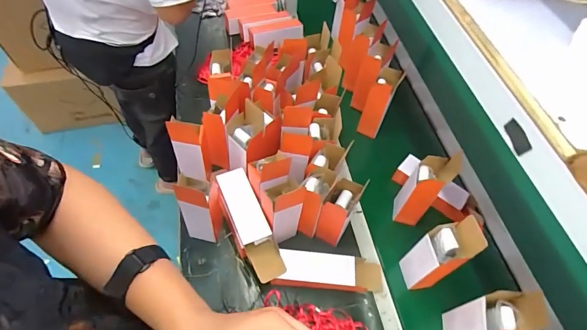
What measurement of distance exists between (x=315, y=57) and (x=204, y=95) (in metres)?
0.364

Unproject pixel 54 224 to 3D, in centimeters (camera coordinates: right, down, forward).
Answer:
(-25.8, 6.4, 37.6)

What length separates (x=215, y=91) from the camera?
0.807 metres

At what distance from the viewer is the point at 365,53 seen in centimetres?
97.2

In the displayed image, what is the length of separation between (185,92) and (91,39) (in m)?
0.271

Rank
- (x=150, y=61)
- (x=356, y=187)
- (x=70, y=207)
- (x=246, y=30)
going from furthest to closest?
(x=246, y=30), (x=150, y=61), (x=356, y=187), (x=70, y=207)

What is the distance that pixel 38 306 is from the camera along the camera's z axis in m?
0.255

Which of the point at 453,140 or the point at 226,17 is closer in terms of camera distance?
the point at 453,140

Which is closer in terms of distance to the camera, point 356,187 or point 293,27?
point 356,187

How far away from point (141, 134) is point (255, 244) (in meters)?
1.114

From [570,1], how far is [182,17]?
2.526 feet

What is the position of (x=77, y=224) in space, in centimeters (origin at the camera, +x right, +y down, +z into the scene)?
(-23.8, 6.5, 38.3)

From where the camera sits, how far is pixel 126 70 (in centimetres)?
101.1

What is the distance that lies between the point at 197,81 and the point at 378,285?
0.765 m

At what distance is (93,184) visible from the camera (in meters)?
0.400

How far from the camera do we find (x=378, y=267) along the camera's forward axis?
78.0cm

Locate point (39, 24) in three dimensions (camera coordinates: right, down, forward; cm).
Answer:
(-99.4, -55.1, 136.4)

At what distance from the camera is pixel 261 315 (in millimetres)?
326

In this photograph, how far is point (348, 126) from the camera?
1075 millimetres

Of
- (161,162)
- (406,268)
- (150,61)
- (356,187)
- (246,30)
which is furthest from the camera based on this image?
(161,162)

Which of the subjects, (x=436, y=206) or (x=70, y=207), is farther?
(x=436, y=206)

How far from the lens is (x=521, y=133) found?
0.368 meters

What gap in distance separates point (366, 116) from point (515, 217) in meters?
0.870
